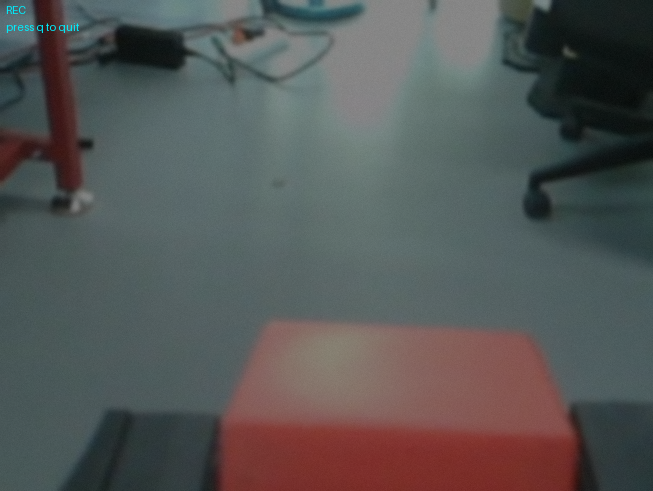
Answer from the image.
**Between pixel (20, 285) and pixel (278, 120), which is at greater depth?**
Pixel (278, 120)

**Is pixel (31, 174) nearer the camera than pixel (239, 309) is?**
No

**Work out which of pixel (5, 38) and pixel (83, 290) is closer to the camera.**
Pixel (83, 290)

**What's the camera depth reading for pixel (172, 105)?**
2.56m

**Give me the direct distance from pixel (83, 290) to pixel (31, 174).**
0.46m

